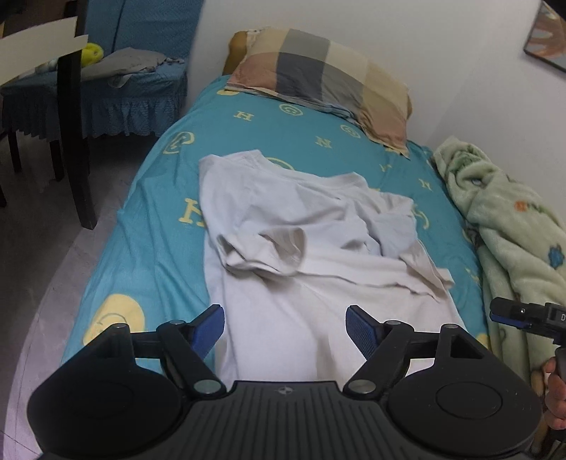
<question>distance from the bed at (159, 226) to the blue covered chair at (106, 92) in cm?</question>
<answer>69.3</answer>
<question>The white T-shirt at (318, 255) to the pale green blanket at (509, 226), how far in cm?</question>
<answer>48.0</answer>
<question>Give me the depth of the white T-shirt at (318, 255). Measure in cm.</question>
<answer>29.2</answer>
